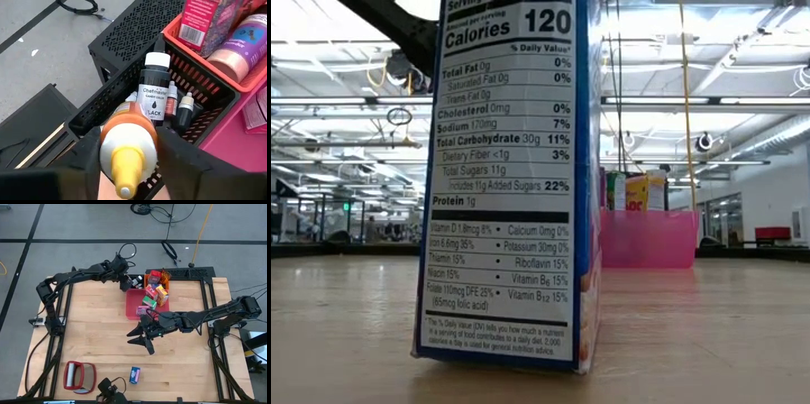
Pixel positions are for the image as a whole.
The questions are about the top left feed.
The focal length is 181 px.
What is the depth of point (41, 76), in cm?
122.7
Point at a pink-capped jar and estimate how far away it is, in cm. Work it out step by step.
Pixel: (244, 41)
Edge pixels: (237, 26), (266, 52)
Span in the image = sqrt((266 - 237)^2 + (52 - 26)^2) = 39 px
Actual span ≈ 4.5 cm
Depth = focal length * actual span / span in the image = 181 * 4.5 / 39 = 20.9 cm
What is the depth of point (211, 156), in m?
0.07
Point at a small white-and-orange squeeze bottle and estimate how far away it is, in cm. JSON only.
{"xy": [124, 145], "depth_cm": 8.1}
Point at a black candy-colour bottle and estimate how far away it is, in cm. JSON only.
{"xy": [154, 95], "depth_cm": 19.3}
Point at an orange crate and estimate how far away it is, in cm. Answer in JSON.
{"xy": [207, 64], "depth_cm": 19.2}
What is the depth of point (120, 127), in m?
0.09
